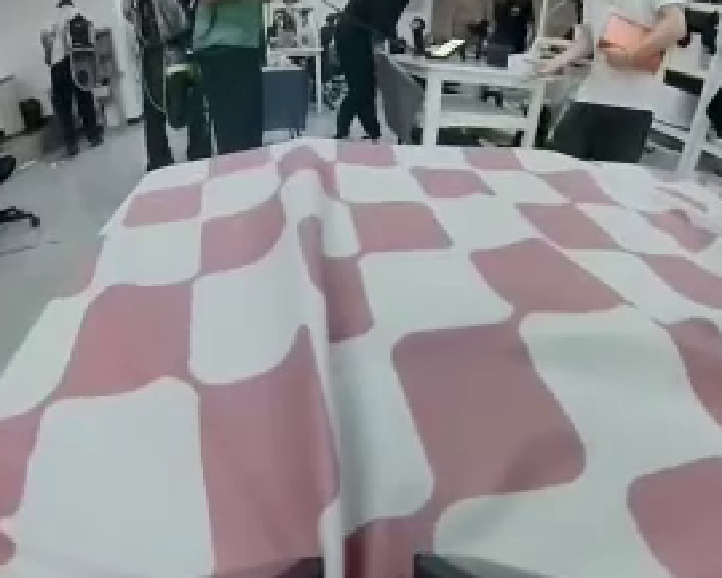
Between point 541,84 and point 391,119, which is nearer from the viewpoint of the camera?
point 541,84

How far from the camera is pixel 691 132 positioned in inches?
82.40

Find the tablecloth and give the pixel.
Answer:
[413,306]

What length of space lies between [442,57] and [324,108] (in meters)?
3.039

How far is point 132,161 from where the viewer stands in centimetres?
322.1

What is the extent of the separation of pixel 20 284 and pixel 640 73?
2895 millimetres

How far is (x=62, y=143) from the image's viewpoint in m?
4.079

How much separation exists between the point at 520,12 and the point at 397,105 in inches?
121.46

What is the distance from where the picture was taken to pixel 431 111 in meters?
1.659

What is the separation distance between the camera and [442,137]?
75.85 inches

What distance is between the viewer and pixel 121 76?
4.608 metres

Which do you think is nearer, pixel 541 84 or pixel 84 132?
pixel 541 84

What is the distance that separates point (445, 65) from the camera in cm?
158.5

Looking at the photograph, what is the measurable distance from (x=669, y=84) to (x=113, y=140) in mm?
5139

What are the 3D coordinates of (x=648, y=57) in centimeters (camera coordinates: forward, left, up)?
(122.6, -103.2, 89.2)

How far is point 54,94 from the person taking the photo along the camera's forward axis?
3589 mm

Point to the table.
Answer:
[471,105]

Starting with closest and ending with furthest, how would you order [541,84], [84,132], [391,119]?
[541,84] → [391,119] → [84,132]

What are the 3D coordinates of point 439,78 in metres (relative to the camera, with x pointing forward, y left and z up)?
(1.575, -0.313, 0.863)
